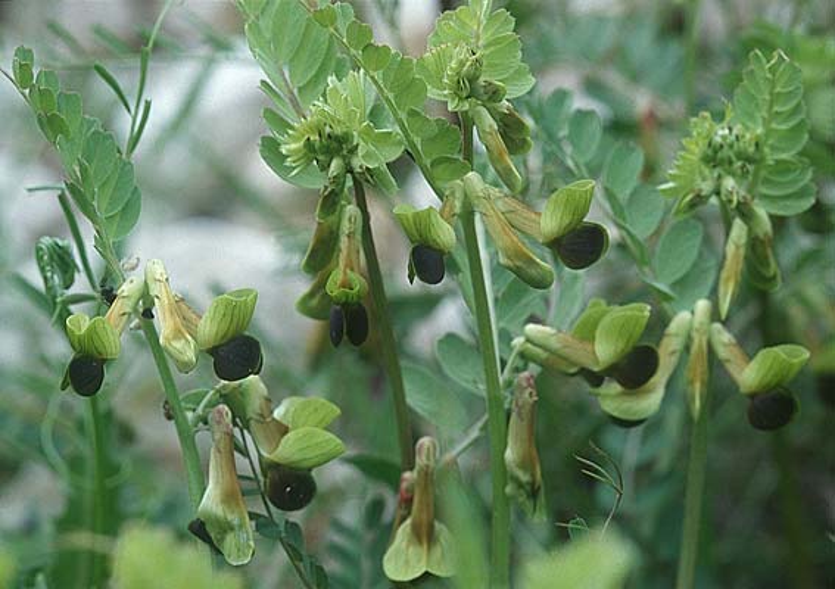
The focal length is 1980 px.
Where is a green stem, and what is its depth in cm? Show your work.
Position in the image: (492, 382)
Edge pixels: (466, 121), (505, 585)
Apparent size = √((505 − 466)² + (585 − 121)²) = 466 px
Actual size ≈ 6.5 cm
Distance = focal length × actual size / apparent size = 1980 × 6.5 / 466 = 27.6 cm
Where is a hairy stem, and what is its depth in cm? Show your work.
Position in the image: (386, 333)
Edge pixels: (354, 177), (410, 468)
Apparent size = √((410 − 354)² + (468 − 177)²) = 296 px
Actual size ≈ 4.2 cm
Distance = focal length × actual size / apparent size = 1980 × 4.2 / 296 = 28.1 cm
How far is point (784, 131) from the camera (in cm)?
31.4
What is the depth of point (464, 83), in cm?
27.0
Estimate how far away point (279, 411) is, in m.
0.283
